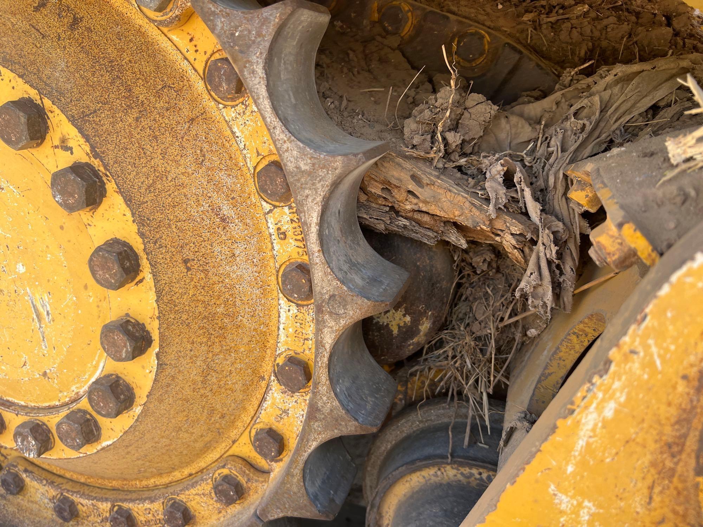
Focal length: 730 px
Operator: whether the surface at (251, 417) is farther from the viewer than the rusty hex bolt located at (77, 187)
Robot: Yes.
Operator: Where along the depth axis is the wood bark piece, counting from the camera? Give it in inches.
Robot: 30.6 inches.
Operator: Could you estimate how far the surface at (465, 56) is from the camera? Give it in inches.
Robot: 35.4 inches.
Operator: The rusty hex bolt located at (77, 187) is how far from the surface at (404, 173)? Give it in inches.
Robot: 12.9 inches.
